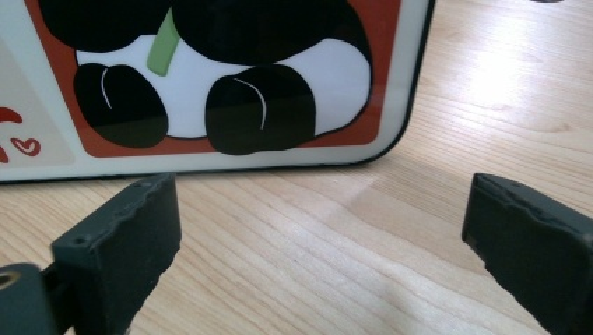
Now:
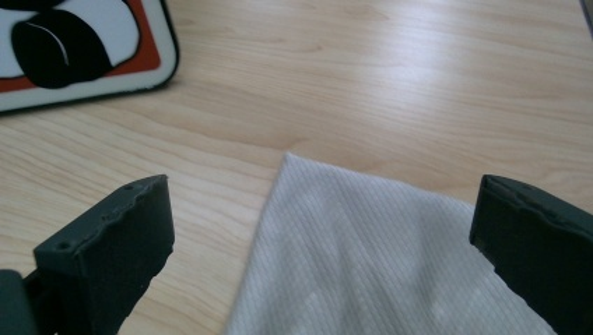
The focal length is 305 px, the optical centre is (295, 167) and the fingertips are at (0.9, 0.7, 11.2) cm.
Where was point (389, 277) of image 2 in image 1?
out of view
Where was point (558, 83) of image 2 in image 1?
out of view
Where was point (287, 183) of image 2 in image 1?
out of view
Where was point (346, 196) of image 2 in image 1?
out of view
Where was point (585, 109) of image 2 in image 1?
out of view
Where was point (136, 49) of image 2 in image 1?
[352, 119]
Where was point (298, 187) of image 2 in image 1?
out of view
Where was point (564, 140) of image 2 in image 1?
out of view
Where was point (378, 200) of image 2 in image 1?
out of view
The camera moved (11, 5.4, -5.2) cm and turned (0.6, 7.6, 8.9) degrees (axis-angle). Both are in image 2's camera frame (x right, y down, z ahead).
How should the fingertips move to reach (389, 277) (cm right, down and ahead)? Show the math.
Same point in image 1: out of view, so can't triangulate
Depth by eye: about 14.8 cm
Right of the camera = (x - centre x) * depth / focal length = (389 - 295) * 14.8 / 305 = 4.6 cm
Down from the camera = (y - centre y) * depth / focal length = (277 - 167) * 14.8 / 305 = 5.3 cm
Offset = (right, down, depth) - fingertips = (4.6, 5.3, 14.8) - (0.9, 0.7, 11.2) = (3.7, 4.6, 3.6) cm
Would closing now pinch that exact spot? no
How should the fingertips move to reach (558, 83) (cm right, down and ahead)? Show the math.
Same point in image 1: out of view, so can't triangulate
Depth by eye: about 22.6 cm
Right of the camera: about 19.7 cm
Down from the camera: about -6.3 cm
Offset = (right, down, depth) - fingertips = (19.7, -6.3, 22.6) - (0.9, 0.7, 11.2) = (18.8, -7.0, 11.4) cm
Would closing now pinch that exact spot? no
